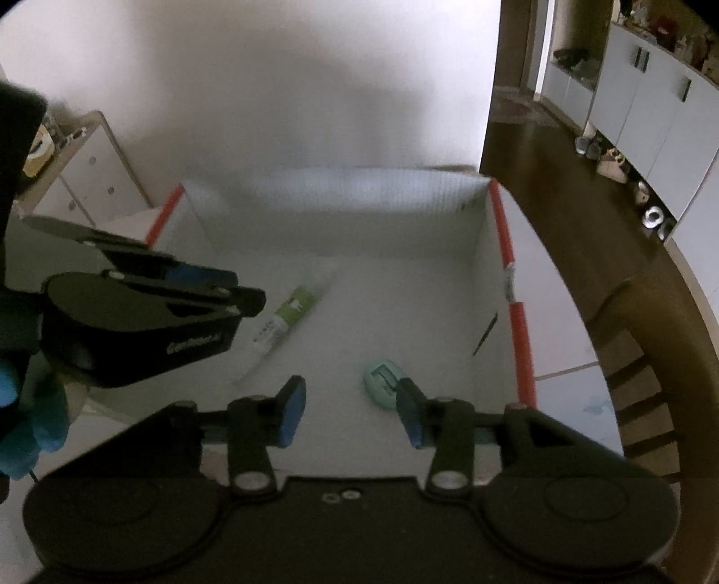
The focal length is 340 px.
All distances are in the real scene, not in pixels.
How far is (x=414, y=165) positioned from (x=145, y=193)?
39.47 inches

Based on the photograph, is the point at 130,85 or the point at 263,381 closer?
the point at 263,381

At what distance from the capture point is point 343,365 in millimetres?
275

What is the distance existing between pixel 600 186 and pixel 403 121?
4.455 feet

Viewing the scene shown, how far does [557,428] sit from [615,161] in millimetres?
2163

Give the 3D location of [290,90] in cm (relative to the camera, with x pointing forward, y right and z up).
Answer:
(82.0, -18.4, 63.0)

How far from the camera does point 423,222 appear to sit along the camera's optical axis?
0.277 meters

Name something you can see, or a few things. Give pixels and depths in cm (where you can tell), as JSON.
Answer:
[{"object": "mint-green case", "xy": [380, 382], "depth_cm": 24.7}, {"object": "wooden chair", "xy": [647, 360]}]

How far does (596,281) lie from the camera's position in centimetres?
112.8

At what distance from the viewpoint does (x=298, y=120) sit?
2.995 feet

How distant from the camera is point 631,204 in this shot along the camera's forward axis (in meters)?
1.357

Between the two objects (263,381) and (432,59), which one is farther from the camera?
(432,59)

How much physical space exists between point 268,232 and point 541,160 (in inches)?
74.24

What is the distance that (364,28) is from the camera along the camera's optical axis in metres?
0.673

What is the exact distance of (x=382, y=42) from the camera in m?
0.711

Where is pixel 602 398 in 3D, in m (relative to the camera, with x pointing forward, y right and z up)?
(0.233, 0.225, -0.084)

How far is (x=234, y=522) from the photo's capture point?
0.048m

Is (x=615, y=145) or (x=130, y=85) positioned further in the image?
(x=615, y=145)
